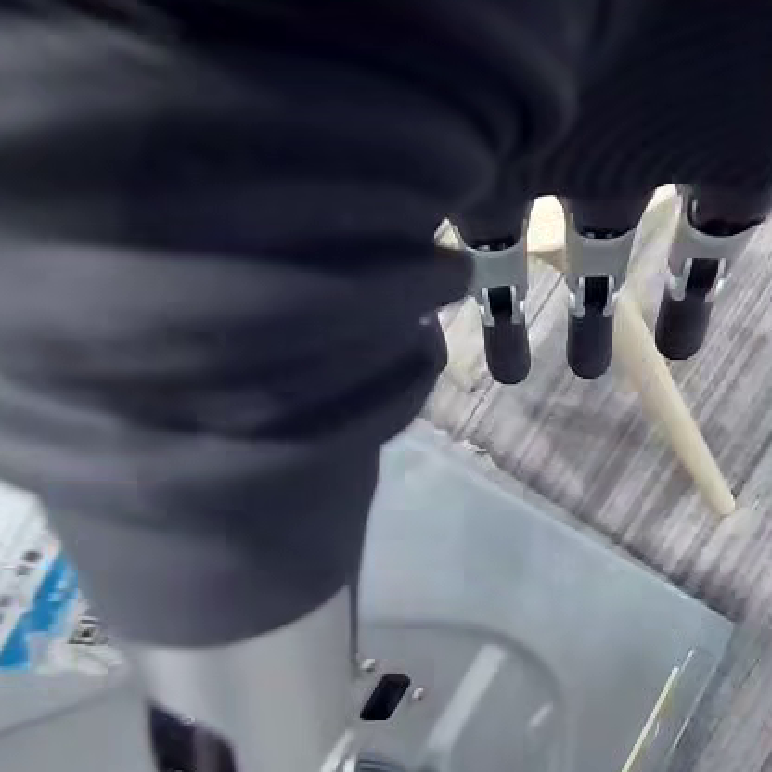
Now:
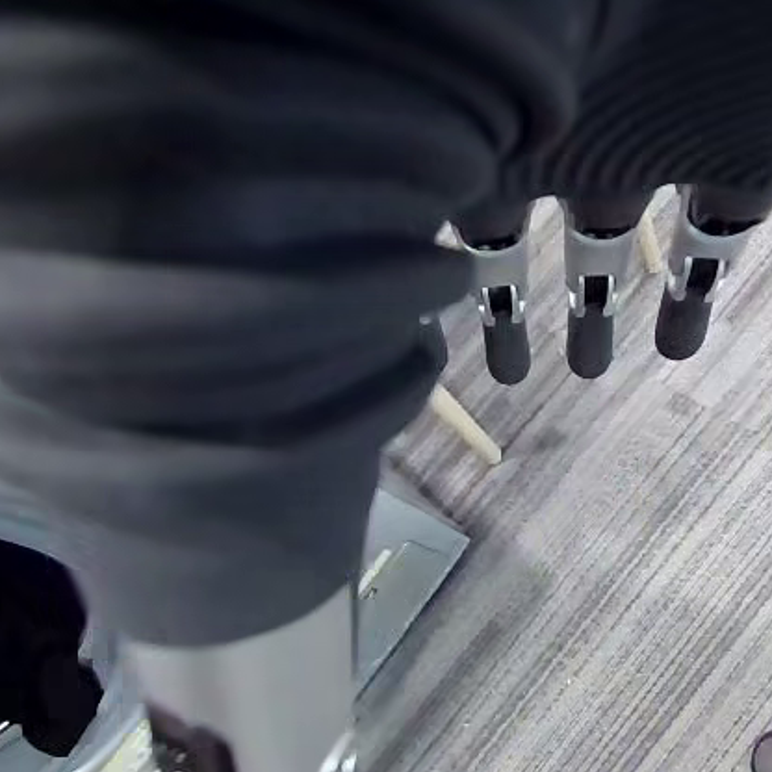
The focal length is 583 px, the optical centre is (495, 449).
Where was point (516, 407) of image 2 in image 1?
[738, 437]
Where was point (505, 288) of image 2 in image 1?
on the gripper
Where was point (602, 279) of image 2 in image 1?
on the gripper
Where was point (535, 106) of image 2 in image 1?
on the gripper
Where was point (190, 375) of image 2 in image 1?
on the gripper
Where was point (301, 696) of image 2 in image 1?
on the gripper
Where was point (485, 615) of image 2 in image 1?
out of view
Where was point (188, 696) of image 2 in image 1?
on the gripper
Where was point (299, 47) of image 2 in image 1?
on the gripper
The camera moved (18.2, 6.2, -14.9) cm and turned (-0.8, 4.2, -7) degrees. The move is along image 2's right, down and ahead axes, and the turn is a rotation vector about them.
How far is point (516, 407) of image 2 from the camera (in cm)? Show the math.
Match in image 1: (738, 437)
Lens distortion: small
With the camera's turn undone = (738, 437) rotated by (0.8, -4.2, 7) degrees = (689, 456)
Disparity in x = 689 - 516 = 173 px
Pixels from centre = 689 - 495 = 194 px
Depth = (focal length × move right - pixels from centre × move ahead) / disparity = (583 × 18.2 - 194 × (-14.9)) / 173 = (10610.6 - (-2890.6)) / 173 = 13501.2 / 173 = 78.0 cm
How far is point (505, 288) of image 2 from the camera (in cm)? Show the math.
Match in image 1: it moves with the camera, so can't triangulate
Estimated depth ≈ 16.0 cm
